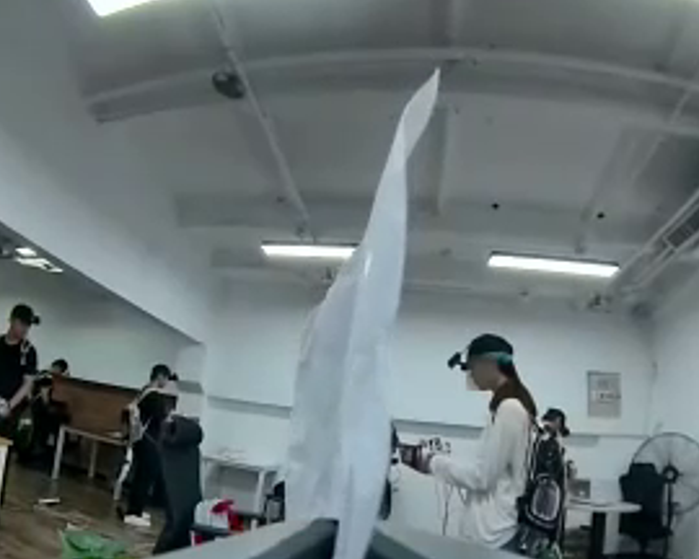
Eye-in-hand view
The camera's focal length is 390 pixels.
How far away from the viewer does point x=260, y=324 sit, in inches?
approximately 203.4 in
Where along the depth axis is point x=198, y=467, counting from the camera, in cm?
approximately 206.1 cm
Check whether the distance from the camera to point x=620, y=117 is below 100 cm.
no
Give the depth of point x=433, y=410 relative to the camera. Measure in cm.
approximately 440.9 cm
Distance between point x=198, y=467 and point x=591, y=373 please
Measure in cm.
approximately 441.8 cm
